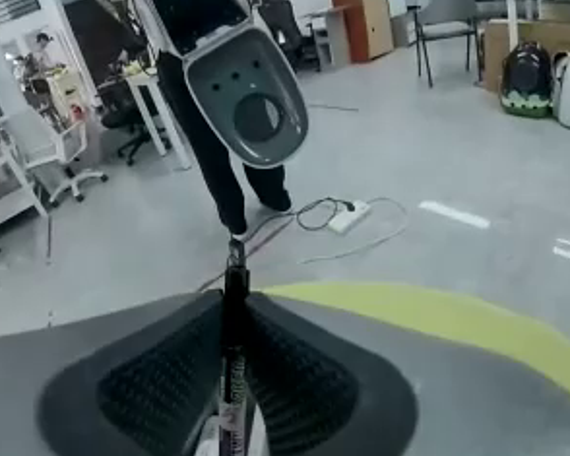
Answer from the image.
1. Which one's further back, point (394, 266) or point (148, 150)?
Point (148, 150)
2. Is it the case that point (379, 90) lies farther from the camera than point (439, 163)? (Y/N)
Y
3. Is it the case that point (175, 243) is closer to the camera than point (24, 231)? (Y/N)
Y
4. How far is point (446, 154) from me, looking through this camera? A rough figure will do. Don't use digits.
One hundred forty-five centimetres
